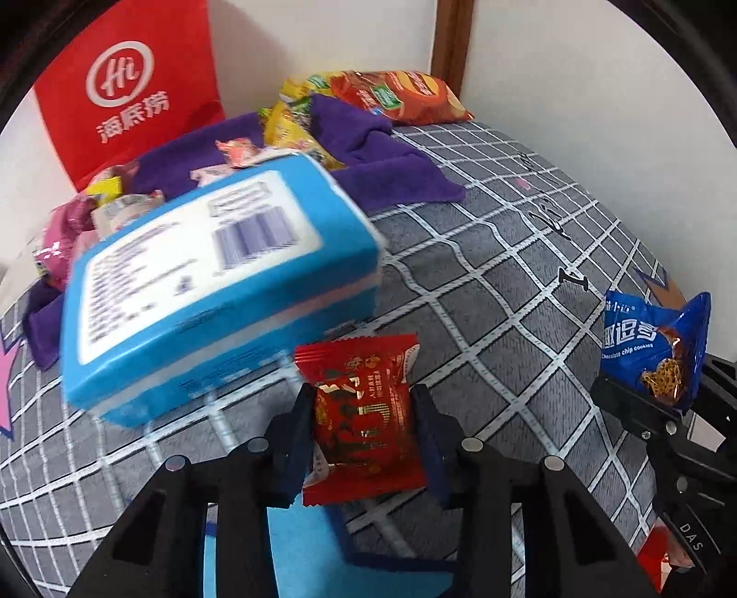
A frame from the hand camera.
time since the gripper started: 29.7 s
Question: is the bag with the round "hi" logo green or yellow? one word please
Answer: red

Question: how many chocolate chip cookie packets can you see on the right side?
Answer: there's one chocolate chip cookie packet on the right.

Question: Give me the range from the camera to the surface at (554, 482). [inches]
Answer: 2.1

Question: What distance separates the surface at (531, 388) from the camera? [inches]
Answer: 5.0

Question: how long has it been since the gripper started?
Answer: 29.7 s

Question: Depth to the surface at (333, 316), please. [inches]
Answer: 5.0

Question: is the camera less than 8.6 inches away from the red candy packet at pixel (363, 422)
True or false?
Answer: true

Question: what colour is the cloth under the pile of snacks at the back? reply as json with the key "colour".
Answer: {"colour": "purple"}

